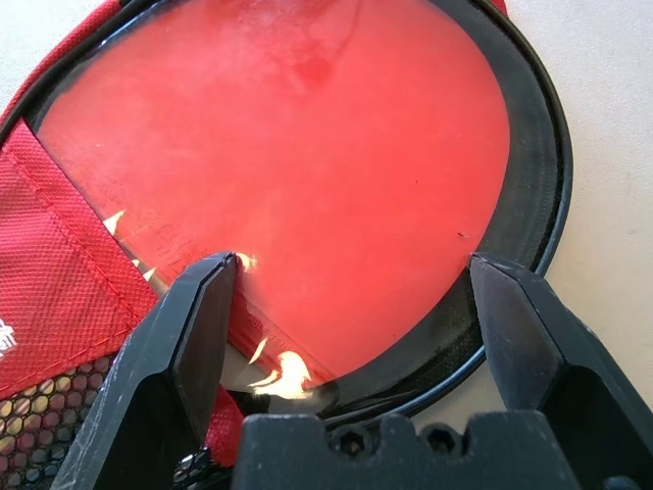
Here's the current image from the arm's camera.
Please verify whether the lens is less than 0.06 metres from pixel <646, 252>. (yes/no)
no
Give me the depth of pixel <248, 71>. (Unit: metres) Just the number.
0.149
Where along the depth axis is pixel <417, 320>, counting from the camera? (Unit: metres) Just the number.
0.120
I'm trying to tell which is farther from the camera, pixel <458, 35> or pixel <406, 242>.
pixel <458, 35>
